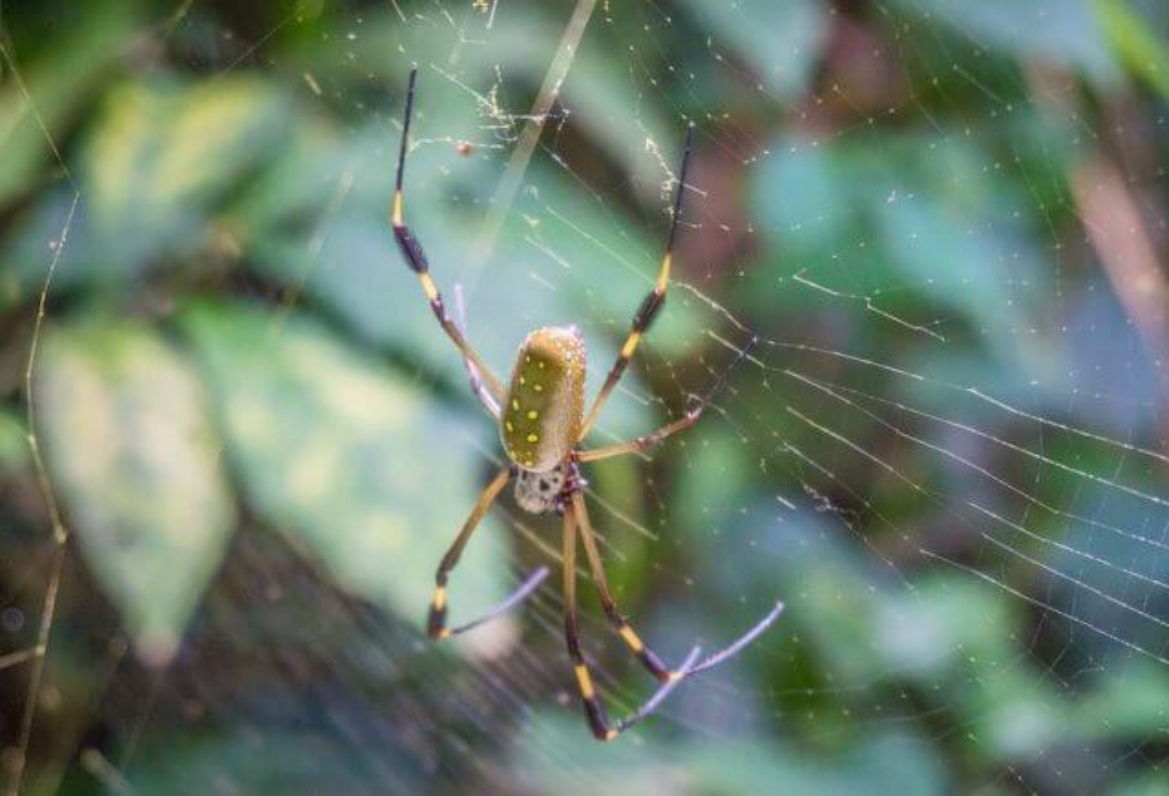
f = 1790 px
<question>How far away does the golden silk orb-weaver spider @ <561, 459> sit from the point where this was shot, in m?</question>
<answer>0.299m</answer>
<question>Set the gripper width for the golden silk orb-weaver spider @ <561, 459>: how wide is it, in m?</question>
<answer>0.059m</answer>
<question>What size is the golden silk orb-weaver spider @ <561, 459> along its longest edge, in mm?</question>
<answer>110mm</answer>
